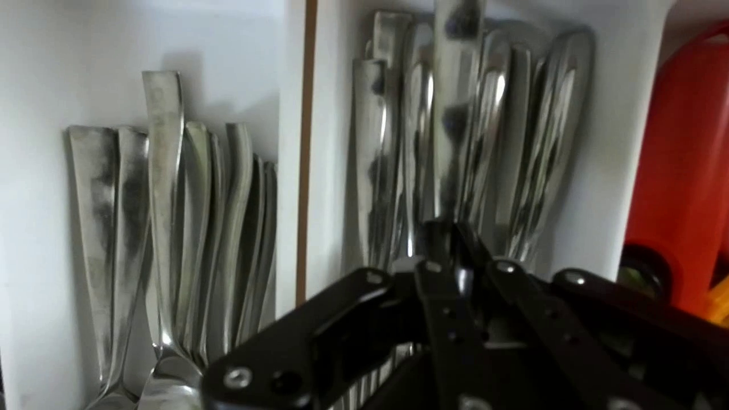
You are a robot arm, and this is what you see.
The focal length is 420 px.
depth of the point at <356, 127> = 19.0cm
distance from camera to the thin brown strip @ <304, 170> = 17.7cm
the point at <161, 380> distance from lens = 20.3cm
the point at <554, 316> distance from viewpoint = 9.7cm
